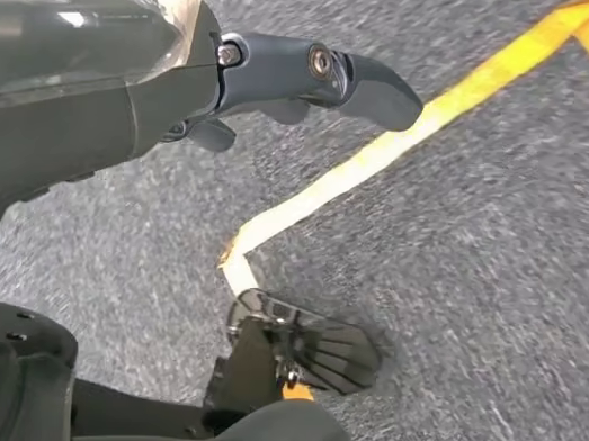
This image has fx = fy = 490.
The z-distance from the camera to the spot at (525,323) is 690 millimetres.
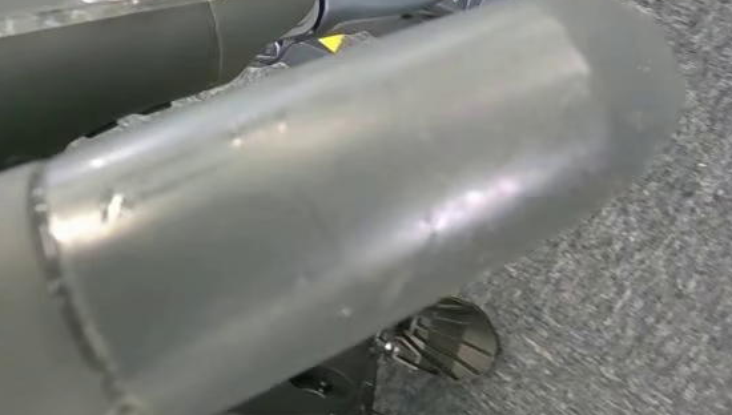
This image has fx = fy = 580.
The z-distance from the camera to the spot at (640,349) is 692 millimetres.
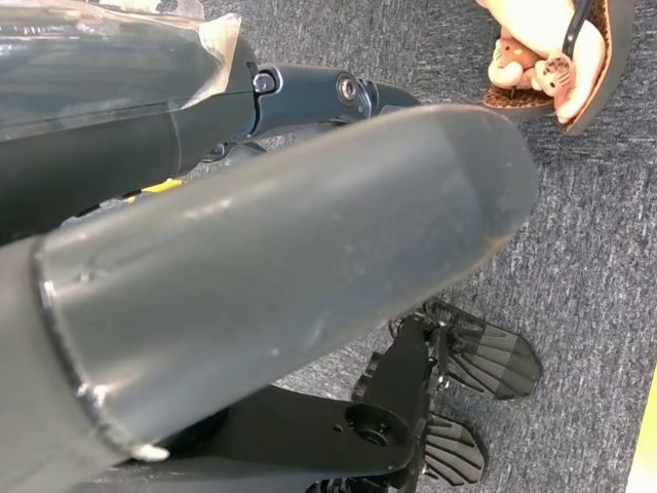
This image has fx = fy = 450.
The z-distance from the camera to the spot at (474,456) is 710 millimetres.
